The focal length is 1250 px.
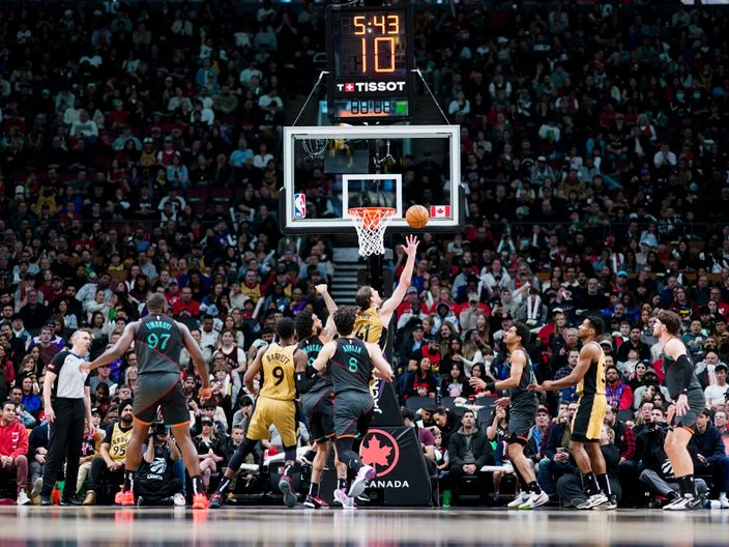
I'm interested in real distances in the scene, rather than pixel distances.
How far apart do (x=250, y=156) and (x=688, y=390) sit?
1679cm

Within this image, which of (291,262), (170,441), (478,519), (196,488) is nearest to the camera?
(478,519)

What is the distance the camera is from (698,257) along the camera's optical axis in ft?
82.9

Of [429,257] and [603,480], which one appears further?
[429,257]

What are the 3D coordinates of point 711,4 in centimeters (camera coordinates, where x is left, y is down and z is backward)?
(-925, -715, -3337)

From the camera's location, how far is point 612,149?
94.9 ft

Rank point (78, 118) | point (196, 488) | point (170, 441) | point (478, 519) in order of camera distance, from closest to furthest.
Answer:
point (478, 519)
point (196, 488)
point (170, 441)
point (78, 118)

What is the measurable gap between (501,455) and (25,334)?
29.8 feet

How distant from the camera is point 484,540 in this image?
805 cm

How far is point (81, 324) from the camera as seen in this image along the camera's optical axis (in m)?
22.3

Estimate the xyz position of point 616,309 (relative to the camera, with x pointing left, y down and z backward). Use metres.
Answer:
(-4.48, 0.64, -22.29)

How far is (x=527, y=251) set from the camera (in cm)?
2554

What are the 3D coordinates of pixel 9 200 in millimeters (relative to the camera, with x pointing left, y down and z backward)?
(7666, -1578, -27116)

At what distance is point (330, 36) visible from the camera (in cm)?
1602

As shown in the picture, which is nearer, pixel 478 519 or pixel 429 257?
pixel 478 519

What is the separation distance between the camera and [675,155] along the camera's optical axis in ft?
95.1

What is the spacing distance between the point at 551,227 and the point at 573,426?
1248cm

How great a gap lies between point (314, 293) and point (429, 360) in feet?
12.5

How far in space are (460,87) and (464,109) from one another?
3.17ft

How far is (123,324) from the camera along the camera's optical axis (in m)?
21.1

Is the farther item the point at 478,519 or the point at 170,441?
the point at 170,441

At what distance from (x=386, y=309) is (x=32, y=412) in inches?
275

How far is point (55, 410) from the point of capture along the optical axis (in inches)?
591
